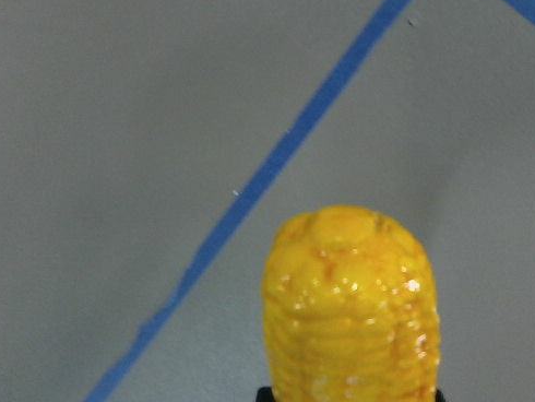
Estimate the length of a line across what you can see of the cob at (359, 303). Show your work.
Physical size ≈ 6.2 cm
Edges: (263, 303), (435, 303)
Size in pixels = 435 - 263 = 172 px
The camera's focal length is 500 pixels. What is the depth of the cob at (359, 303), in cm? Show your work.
Depth = focal length × physical size / size in pixels = 500 × 6.2 / 172 = 18.0 cm
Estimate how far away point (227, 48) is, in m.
0.248
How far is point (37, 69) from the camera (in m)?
0.264
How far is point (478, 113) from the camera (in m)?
0.239
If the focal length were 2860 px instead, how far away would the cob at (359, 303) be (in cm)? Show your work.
Depth = focal length × physical size / size in pixels = 2860 × 6.2 / 172 = 103.1 cm
